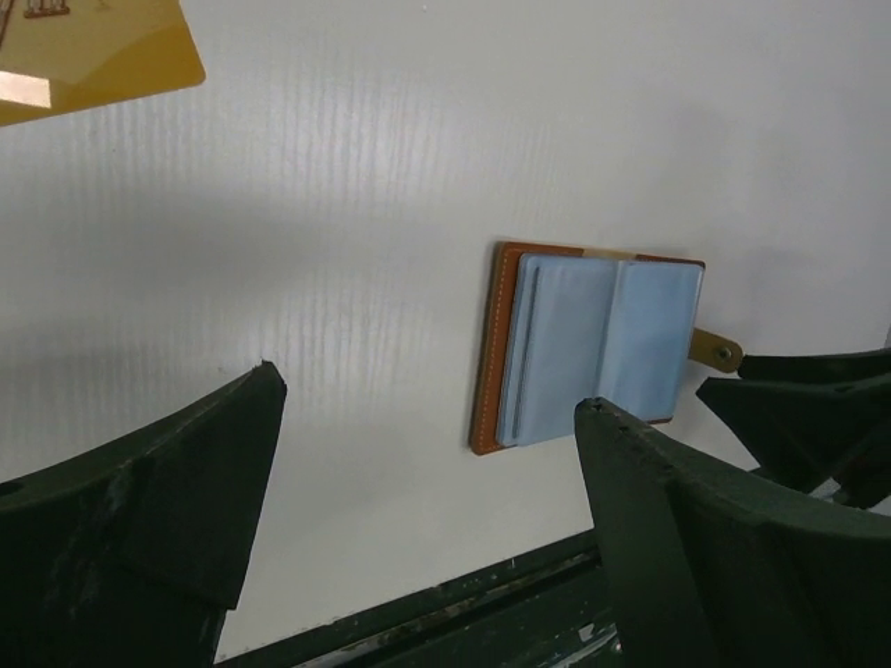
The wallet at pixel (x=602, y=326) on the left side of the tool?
no

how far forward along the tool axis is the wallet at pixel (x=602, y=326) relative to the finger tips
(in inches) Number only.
4.4

